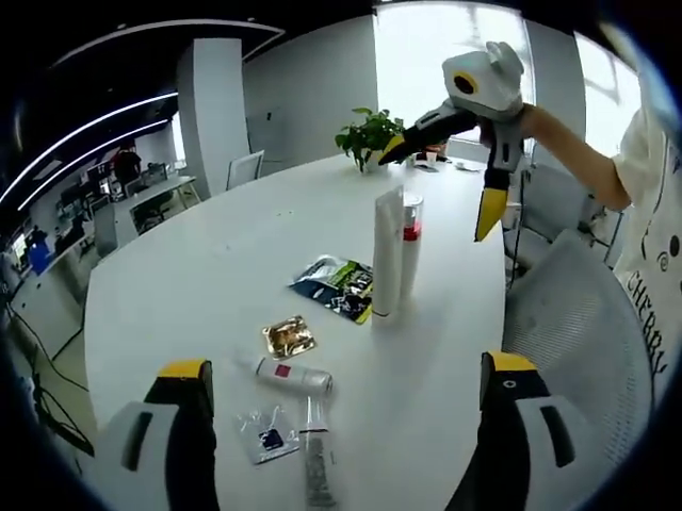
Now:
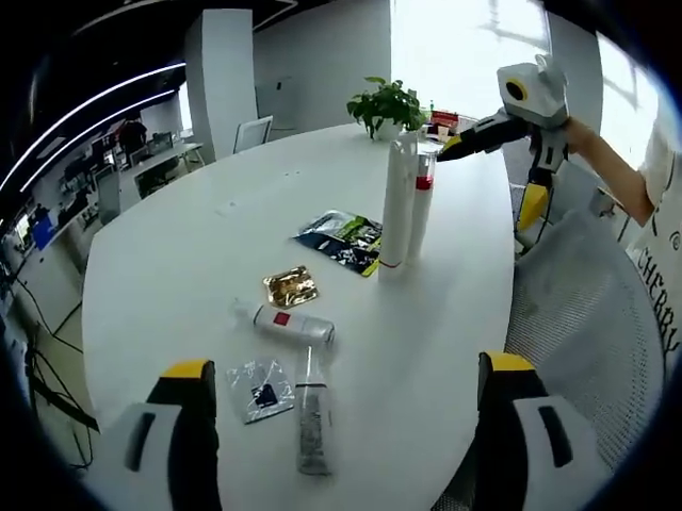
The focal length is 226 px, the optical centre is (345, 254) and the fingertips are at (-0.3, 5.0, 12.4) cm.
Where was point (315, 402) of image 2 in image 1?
[318, 445]
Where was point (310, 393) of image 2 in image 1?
[312, 437]
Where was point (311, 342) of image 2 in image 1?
[311, 391]
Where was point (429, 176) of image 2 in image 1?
[417, 225]
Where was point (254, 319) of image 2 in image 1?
[256, 371]
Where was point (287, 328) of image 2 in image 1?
[288, 379]
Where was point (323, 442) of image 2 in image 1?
[327, 478]
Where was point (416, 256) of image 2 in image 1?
[408, 296]
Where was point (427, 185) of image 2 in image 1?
[415, 236]
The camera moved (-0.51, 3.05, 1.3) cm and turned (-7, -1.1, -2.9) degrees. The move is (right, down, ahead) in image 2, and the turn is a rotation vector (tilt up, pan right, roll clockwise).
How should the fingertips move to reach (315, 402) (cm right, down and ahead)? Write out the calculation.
In image 1: (318, 445)
Lens distortion: too large to triangulate
Depth ≈ 15.4 cm
Right of the camera ≈ -2.4 cm
Down from the camera ≈ 12.0 cm
From the fingertips = (right, down, depth) - fingertips = (-2.4, 12.0, 15.4) - (-0.3, 5.0, 12.4) = (-2.1, 7.0, 3.0) cm
Between the fingers? no
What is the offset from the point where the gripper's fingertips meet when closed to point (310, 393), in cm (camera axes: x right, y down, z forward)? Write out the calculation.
In image 1: (312, 437)
Lens distortion: too large to triangulate
Depth ≈ 16.0 cm
Right of the camera ≈ -2.9 cm
Down from the camera ≈ 11.5 cm
From the fingertips = (right, down, depth) - fingertips = (-2.9, 11.5, 16.0) - (-0.3, 5.0, 12.4) = (-2.6, 6.5, 3.6) cm
Between the fingers? no
